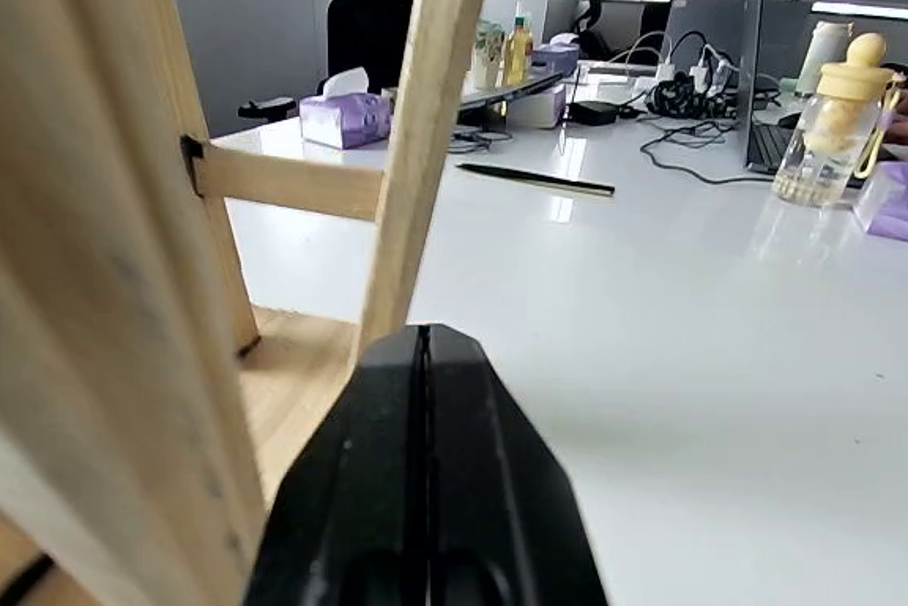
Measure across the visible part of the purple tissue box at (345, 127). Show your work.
Real size: about 8.0 cm
Endpoints: (345, 95), (345, 147)
Size in pixels = 147 - 95 = 52 px
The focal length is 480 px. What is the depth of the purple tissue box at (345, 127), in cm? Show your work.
Depth = focal length * real size / size in pixels = 480 * 8.0 / 52 = 73.8 cm
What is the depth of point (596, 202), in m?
0.596
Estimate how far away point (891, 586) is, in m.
0.209
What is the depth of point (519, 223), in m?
0.534
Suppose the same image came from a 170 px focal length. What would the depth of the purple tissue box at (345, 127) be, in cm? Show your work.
Depth = focal length * real size / size in pixels = 170 * 8.0 / 52 = 26.2 cm
